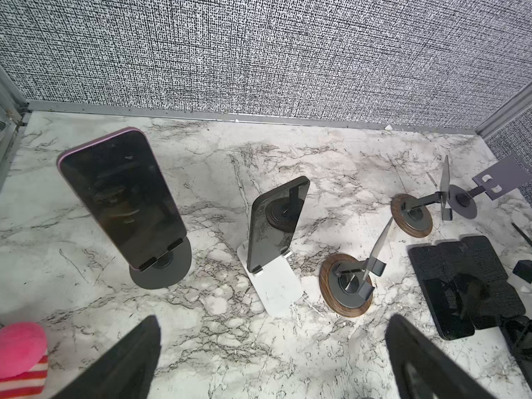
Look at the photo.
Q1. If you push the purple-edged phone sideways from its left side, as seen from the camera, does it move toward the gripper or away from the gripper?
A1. Toward the gripper.

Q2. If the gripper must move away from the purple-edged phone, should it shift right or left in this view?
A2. Right.

